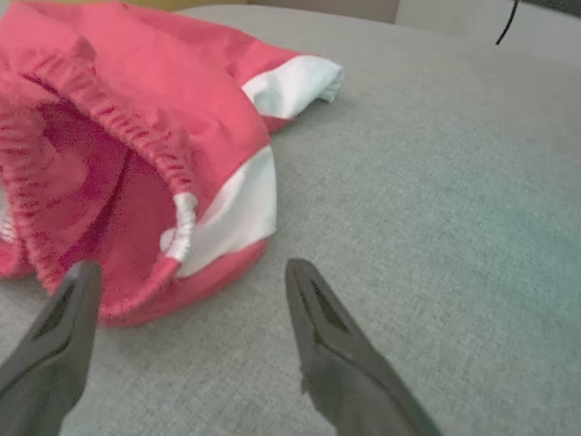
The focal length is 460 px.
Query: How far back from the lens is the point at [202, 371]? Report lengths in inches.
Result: 5.5 in.
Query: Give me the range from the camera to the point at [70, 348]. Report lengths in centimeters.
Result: 7.2 cm.
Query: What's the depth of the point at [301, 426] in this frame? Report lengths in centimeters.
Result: 13.4 cm.
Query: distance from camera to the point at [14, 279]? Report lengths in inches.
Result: 5.8 in.
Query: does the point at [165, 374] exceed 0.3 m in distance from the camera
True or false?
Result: False.
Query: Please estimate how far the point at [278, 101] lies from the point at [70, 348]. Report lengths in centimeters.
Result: 20.7 cm.
